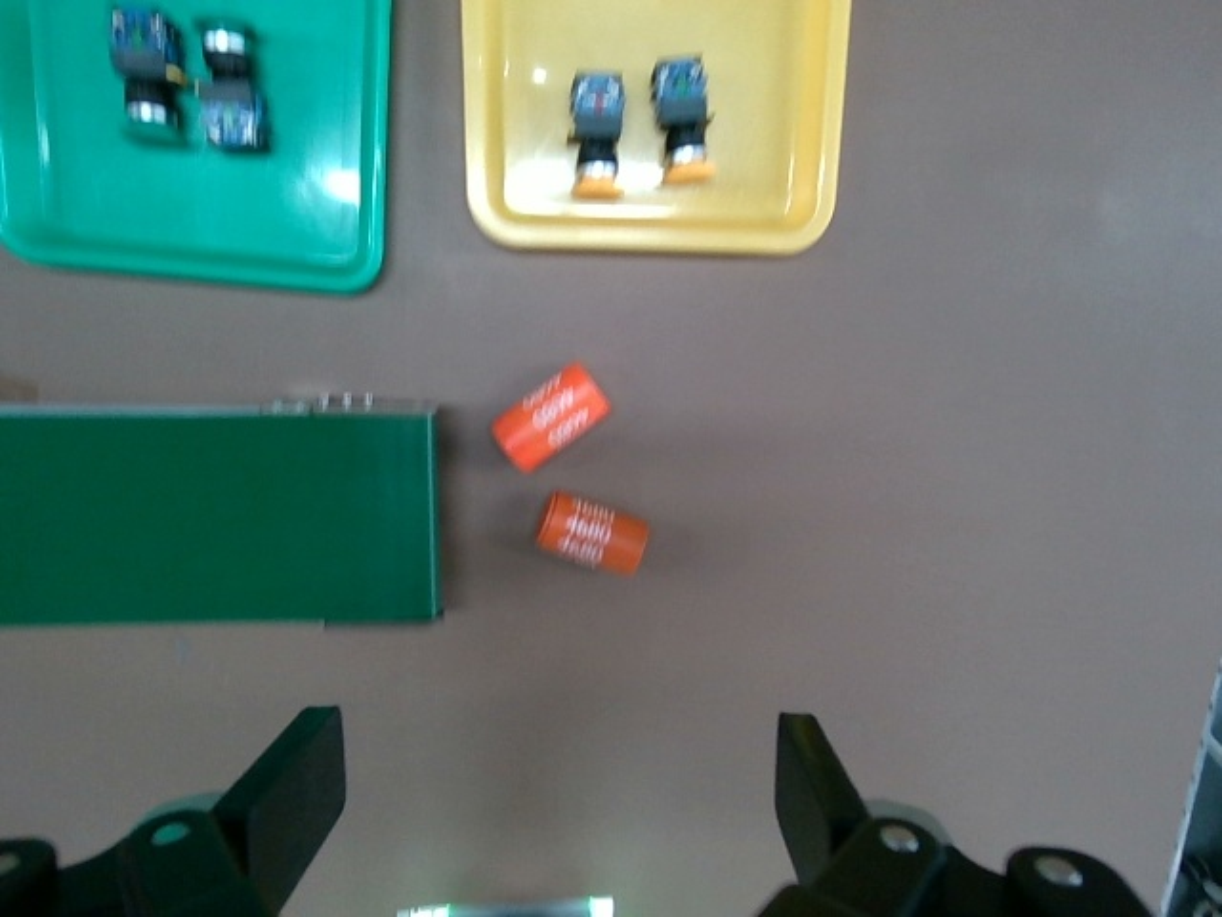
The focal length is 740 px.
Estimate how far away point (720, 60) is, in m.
0.53
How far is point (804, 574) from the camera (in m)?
0.63
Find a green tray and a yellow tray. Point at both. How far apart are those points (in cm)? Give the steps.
Green tray: at (96, 199), depth ≈ 51.1 cm
Yellow tray: at (774, 52), depth ≈ 53.6 cm
Difference across the image ≈ 49.3 cm
Depth difference = 53.6 - 51.1 = 2.5 cm
Distance = √(difference across the image² + depth difference²) = √(49.3² + 2.5²) = 49.4 cm
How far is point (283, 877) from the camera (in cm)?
12.3
